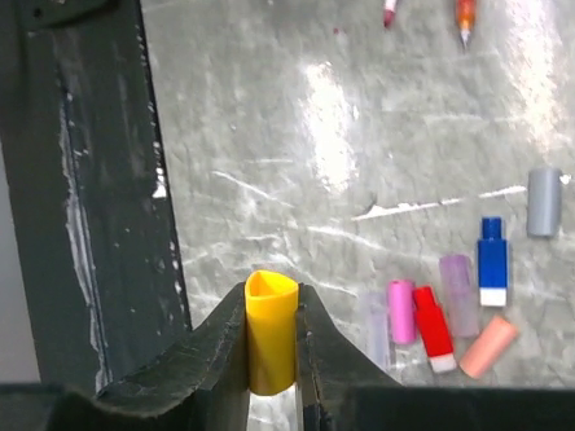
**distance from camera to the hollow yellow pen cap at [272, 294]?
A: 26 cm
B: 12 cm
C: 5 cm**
B: 12 cm

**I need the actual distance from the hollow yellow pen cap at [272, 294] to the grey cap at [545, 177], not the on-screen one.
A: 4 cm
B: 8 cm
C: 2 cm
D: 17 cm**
D: 17 cm

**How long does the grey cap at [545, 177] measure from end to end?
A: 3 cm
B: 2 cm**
A: 3 cm

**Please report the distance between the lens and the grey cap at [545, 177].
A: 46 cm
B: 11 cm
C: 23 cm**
C: 23 cm

